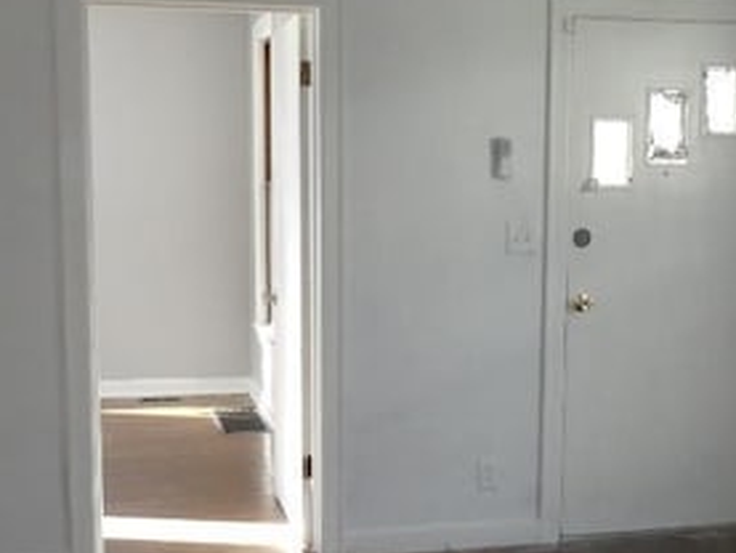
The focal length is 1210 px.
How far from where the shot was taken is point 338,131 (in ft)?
14.3

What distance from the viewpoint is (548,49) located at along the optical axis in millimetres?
4523

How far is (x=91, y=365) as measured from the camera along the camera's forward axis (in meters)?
4.22

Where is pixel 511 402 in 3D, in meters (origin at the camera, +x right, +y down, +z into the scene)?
(0.55, 0.49, 4.60)

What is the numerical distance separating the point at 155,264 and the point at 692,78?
425 centimetres

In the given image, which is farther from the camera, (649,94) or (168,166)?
(168,166)

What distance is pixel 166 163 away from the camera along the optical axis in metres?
7.93

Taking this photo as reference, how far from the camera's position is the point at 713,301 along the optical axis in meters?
4.76

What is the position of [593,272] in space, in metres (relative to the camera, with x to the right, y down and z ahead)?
(0.87, -0.01, 4.64)

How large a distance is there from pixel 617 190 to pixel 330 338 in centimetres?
126

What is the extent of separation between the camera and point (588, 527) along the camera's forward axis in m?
4.73

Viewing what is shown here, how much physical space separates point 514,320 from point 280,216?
1.20 m

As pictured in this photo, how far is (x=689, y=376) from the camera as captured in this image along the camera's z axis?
4.75 meters

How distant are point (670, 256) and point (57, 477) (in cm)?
246

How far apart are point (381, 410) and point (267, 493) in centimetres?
119

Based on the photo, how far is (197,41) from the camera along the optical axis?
7929mm

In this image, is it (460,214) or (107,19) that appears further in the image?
(107,19)

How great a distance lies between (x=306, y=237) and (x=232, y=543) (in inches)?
49.0

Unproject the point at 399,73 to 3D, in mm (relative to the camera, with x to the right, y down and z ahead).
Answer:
(117, -730, 4402)

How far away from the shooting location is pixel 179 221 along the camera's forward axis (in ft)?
26.2

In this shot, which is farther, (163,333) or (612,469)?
(163,333)
